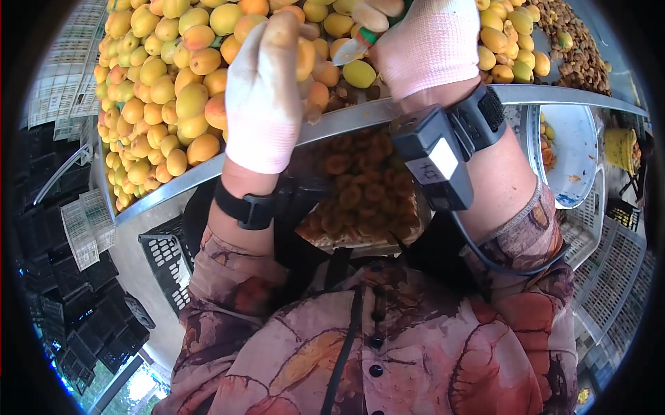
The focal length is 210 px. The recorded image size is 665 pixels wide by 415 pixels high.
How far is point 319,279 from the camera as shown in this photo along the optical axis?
1.014 ft

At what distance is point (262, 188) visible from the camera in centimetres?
16.9

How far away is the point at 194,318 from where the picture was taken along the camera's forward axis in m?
0.176

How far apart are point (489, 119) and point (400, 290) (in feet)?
0.614

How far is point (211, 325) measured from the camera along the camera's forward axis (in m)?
0.169

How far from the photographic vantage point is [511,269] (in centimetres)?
13.7

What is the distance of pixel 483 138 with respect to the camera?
107mm

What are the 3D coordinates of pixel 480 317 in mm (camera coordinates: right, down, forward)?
(136, 107, 145)

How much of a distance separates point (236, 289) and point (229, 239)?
62mm

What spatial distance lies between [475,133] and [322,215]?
396 mm

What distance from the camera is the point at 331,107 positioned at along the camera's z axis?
0.232 m

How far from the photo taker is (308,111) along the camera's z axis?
0.198 m

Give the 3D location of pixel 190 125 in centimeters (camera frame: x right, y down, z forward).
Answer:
(-19.0, -10.2, 21.6)

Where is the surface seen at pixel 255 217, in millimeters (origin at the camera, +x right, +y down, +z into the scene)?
(-71, 12, 176)

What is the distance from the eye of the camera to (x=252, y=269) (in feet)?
0.668
